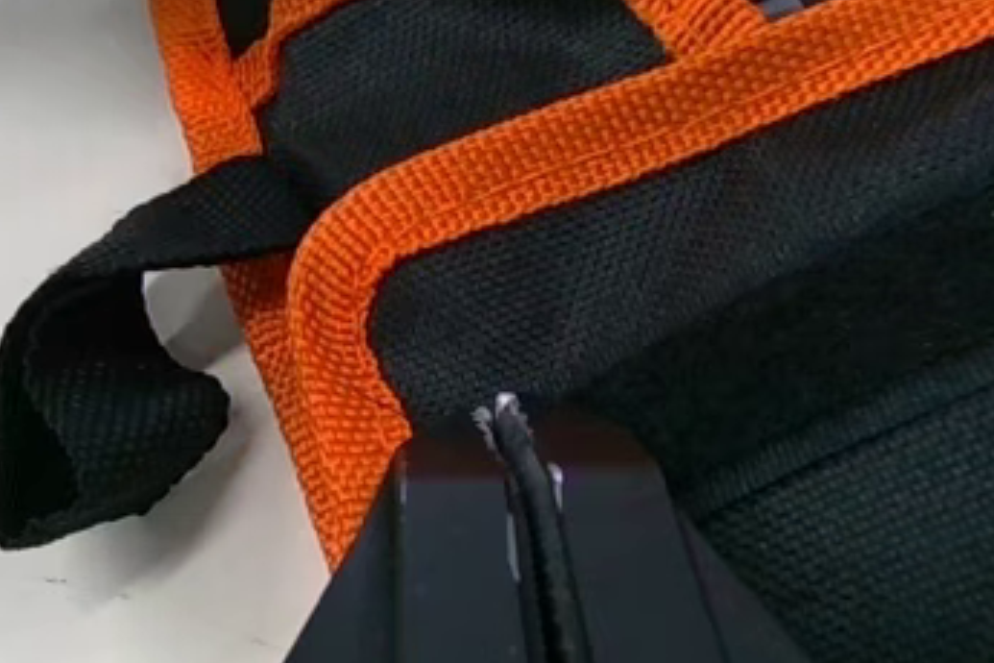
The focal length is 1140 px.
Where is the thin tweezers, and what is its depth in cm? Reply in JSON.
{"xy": [522, 471], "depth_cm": 8.8}
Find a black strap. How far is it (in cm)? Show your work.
Pixel: (90, 416)
Edge pixels: (54, 273), (217, 436)
Apparent span = √((217 - 54)² + (436 - 273)²) = 231 px
Real span ≈ 2.4 cm
Distance from the camera = focal length · real span / apparent span = 1140 · 2.4 / 231 = 11.8 cm
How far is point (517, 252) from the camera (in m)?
0.11
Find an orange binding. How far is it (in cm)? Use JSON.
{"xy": [620, 157], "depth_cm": 11.2}
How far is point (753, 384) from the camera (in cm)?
9.8
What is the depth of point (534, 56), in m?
0.13
